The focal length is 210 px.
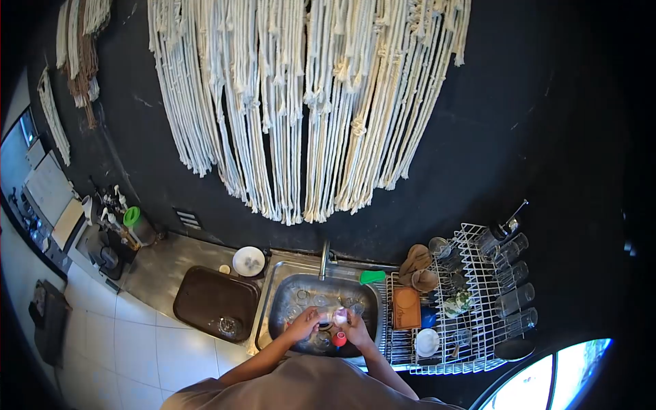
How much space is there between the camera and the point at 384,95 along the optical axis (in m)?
0.32

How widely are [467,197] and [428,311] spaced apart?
556 mm

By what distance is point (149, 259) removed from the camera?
860mm

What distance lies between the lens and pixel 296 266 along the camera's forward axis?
90.3 centimetres

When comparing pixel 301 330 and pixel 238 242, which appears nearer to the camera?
pixel 301 330

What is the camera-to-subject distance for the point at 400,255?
2.683 ft

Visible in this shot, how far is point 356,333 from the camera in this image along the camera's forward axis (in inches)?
19.42

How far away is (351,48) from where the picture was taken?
0.862 ft

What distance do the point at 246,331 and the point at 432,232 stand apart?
82.1cm

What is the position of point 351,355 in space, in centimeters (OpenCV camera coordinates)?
(14.6, 66.0, 71.4)

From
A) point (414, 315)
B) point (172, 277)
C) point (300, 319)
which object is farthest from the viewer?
point (172, 277)

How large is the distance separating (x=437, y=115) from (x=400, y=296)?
28.56 inches

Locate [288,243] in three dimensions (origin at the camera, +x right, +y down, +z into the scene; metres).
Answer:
(-0.124, 0.181, 0.884)

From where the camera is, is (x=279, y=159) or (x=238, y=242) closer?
(x=279, y=159)

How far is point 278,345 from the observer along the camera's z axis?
17.81 inches

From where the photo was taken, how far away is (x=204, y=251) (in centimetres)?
94.5

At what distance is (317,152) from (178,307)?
0.85 metres

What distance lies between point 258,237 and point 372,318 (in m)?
0.65

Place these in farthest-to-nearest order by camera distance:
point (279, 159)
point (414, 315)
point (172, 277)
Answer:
point (172, 277) → point (414, 315) → point (279, 159)

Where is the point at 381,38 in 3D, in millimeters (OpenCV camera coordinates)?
(105, -267, 256)

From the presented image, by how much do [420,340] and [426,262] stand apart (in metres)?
0.35

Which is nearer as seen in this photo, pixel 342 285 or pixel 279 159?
pixel 279 159

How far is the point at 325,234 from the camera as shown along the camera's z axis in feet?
2.57
